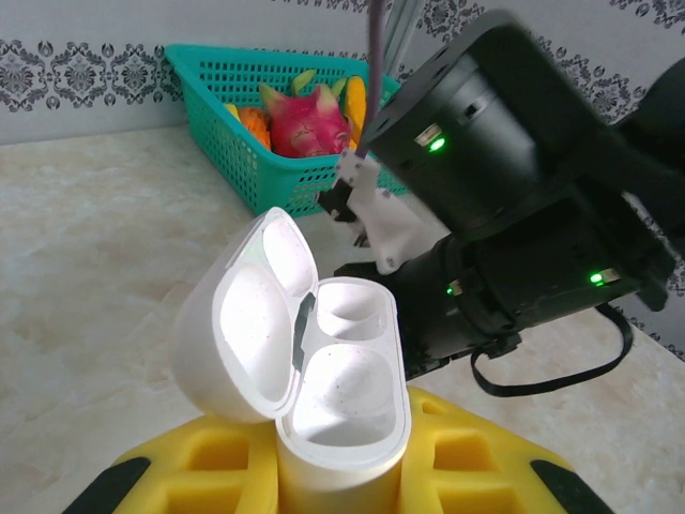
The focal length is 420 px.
camera-to-white case at (322, 397) distance (centimeters) = 7.1
nearest to cam (pixel (400, 38)|pixel (432, 262)) = pixel (432, 262)
pixel (86, 403) depth (centimeters) = 28.2
pixel (109, 119) distance to camera (centimeters) = 50.4
